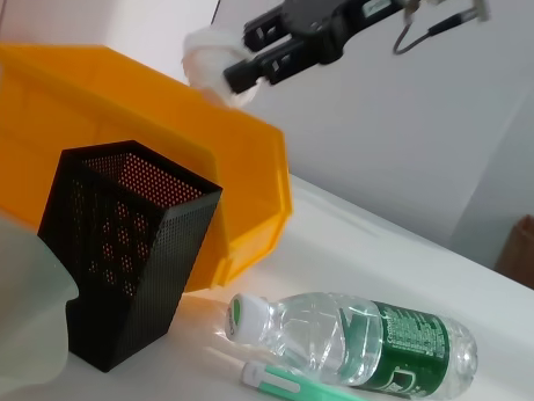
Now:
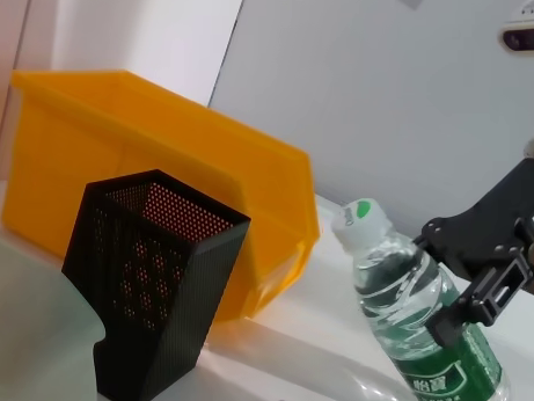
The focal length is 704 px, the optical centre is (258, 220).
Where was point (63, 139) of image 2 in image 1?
[41, 110]
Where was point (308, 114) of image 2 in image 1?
[288, 94]
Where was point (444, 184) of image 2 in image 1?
[419, 166]
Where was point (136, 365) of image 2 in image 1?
[108, 325]
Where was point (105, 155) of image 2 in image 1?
[83, 126]
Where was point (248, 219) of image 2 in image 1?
[220, 189]
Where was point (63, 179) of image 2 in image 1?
[41, 149]
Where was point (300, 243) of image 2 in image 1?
[274, 218]
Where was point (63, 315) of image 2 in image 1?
[38, 276]
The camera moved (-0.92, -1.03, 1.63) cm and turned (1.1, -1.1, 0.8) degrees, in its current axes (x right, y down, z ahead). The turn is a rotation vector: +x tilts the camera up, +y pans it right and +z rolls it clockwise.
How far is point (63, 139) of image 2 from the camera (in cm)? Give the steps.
Same point in image 1: (41, 110)
Lens distortion: small
With the camera's turn undone = (41, 110) rotated by (-1.1, 1.1, -0.8) degrees = (55, 127)
Shift in y = 127 - 139 = -12 px
Pixels from centre = 127 - 220 = -93 px
Depth = (focal length * move down - pixels from centre * move ahead) / shift = (704 * (-1.03) - (-93) * 1.63) / (-12) = (-725.12 - (-151.59)) / (-12) = -573.53 / (-12) = 47.8 cm
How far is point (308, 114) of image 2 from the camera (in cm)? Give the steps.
Same point in image 1: (288, 94)
Lens distortion: small
With the camera's turn undone = (288, 94) rotated by (-1.1, 1.1, -0.8) degrees = (300, 107)
Shift in x = 300 - 308 = -8 px, too small to triangulate
Estimated depth ~ 91.7 cm
